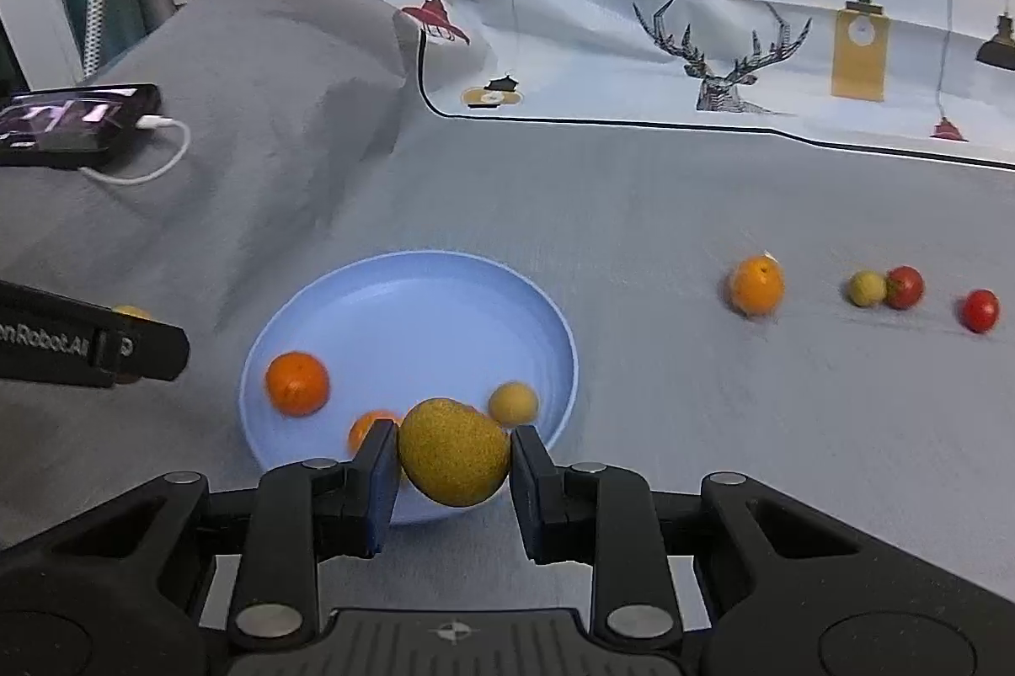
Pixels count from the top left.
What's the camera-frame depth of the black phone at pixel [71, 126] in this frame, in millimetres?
Roughly 336 mm.
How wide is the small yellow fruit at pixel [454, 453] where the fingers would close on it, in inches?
Roughly 1.0 in.
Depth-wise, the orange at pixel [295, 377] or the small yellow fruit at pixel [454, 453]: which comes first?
The small yellow fruit.
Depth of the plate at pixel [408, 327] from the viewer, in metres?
Roughly 0.403 m.
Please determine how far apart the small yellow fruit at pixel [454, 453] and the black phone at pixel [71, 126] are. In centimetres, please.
Roughly 34.8 cm.
